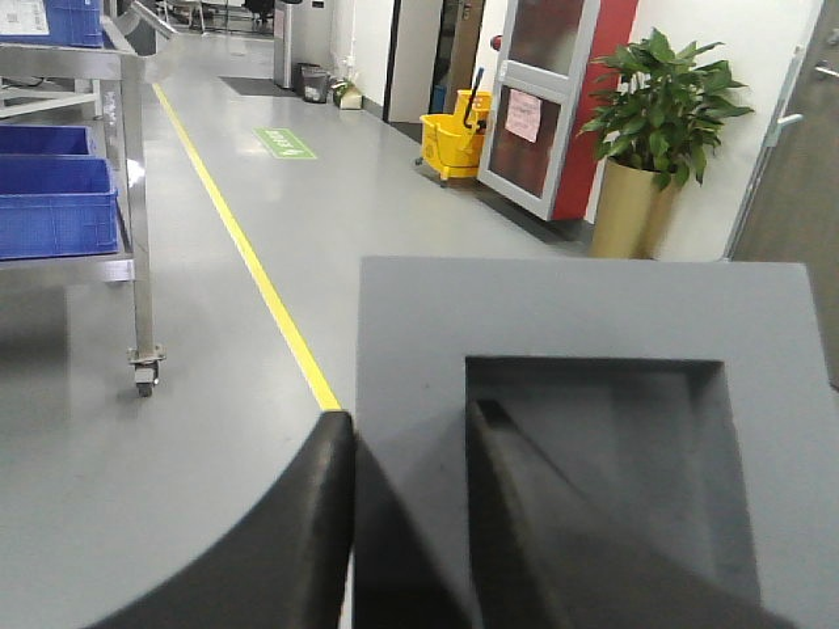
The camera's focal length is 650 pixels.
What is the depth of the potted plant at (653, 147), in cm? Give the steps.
Physical span ≈ 50.1 cm
Opposite edges: (582, 127), (705, 163)
Apparent span = √((705 - 582)² + (163 - 127)²) = 128 px
Distance from the camera = focal length · physical span / apparent span = 650 · 50.1 / 128 = 254.4 cm
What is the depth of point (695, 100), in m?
2.50
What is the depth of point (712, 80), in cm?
246.2
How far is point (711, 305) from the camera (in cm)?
13.1
